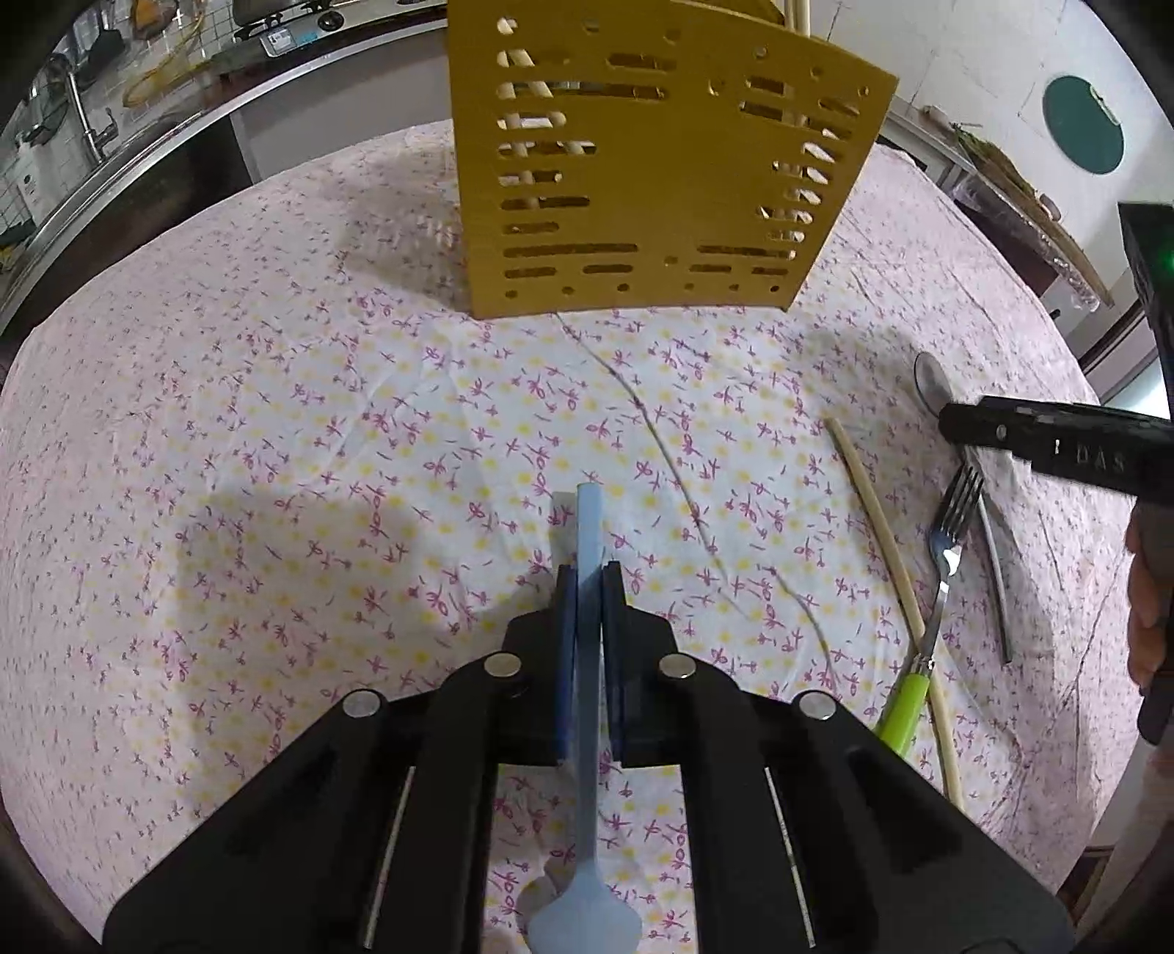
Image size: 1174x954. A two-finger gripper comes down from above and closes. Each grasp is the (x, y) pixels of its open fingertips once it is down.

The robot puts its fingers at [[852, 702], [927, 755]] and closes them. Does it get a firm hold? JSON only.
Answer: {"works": true}

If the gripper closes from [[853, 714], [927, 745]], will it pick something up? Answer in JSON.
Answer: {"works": true}

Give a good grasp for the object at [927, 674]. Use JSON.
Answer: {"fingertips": [[869, 713], [916, 743]]}

